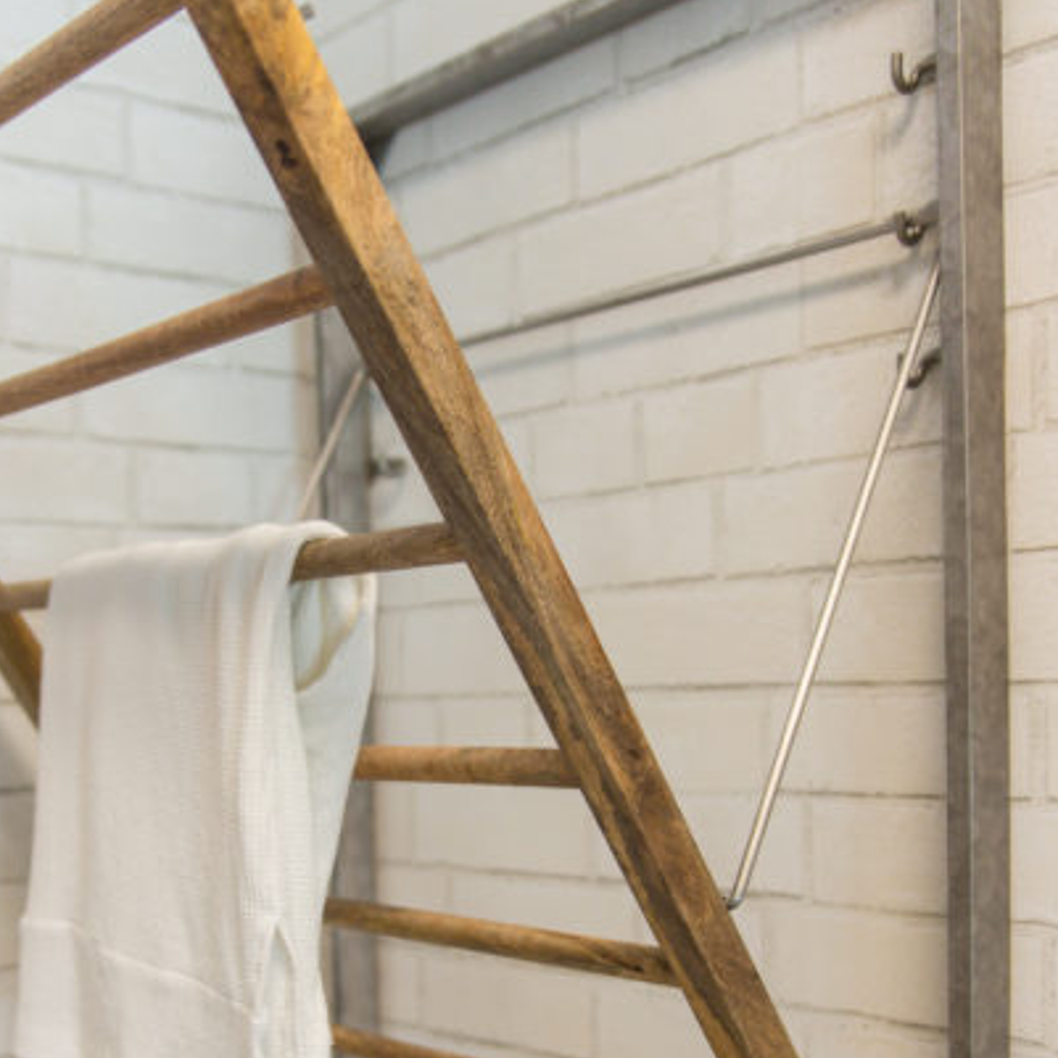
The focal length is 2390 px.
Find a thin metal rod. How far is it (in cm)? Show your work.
Location: (832, 594)
Edges: (732, 906), (937, 262)
Size in the image = sqrt((937 - 732)^2 + (906 - 262)^2) = 676 px
Physical size ≈ 37.4 cm
Depth = focal length * physical size / size in the image = 2390 * 37.4 / 676 = 132.2 cm
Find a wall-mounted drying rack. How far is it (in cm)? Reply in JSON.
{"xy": [510, 592], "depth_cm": 115.9}
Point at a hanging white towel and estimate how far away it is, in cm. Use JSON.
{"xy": [191, 908], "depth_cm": 138.4}
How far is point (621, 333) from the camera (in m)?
1.577
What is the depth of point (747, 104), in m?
1.482
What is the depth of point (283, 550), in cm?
128.0
